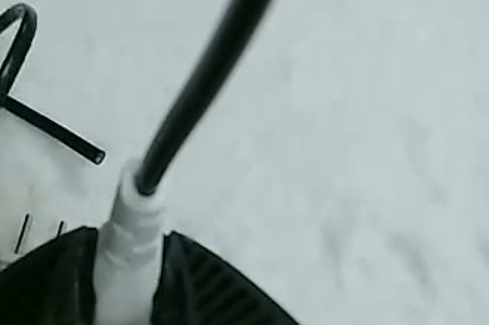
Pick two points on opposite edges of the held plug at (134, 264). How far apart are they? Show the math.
Physical size ≈ 1.3 cm
Edges: (95, 257), (160, 269)
Apparent size = sqrt((160 - 95)^2 + (269 - 257)^2) = 66 px
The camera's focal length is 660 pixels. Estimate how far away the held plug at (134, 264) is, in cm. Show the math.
Depth = focal length * physical size / apparent size = 660 * 1.3 / 66 = 13.0 cm
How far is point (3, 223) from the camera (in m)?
0.246
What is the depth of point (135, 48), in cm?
27.1
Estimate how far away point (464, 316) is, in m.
0.214
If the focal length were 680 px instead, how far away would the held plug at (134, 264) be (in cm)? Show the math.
Depth = focal length * physical size / apparent size = 680 * 1.3 / 66 = 13.4 cm
